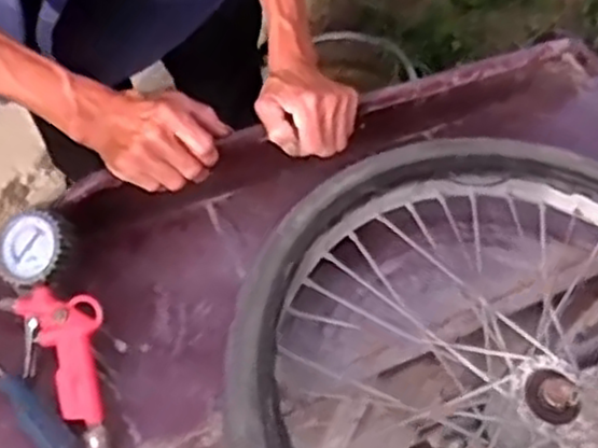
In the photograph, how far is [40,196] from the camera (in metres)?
1.82

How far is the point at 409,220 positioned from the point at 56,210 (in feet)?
1.22

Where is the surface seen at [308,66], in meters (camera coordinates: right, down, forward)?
(0.010, -0.166, 0.820)

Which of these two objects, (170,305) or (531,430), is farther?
(170,305)

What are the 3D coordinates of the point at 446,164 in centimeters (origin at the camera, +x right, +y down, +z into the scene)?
(15.7, -6.4, 82.7)

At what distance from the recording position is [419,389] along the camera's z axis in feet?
2.69

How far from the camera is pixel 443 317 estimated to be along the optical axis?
83.3 cm

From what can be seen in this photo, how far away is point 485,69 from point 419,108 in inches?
3.52

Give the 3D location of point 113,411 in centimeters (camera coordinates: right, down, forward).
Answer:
(-16.5, 16.7, 71.2)

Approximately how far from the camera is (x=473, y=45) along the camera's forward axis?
6.716 feet

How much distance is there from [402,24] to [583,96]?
103.4 cm

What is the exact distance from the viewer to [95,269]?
77.6 centimetres

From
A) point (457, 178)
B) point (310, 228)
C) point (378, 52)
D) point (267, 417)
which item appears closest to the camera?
point (267, 417)

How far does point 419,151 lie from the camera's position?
32.13 inches

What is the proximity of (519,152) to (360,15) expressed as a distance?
1.31 meters

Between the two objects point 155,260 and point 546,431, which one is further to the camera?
point 155,260

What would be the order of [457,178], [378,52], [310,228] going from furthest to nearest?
[378,52], [457,178], [310,228]

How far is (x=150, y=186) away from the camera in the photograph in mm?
761

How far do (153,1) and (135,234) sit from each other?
20.01 inches

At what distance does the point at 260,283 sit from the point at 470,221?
0.29m

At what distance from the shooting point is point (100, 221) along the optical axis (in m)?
0.80

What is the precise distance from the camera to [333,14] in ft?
6.82

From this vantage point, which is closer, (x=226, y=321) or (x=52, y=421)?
(x=52, y=421)
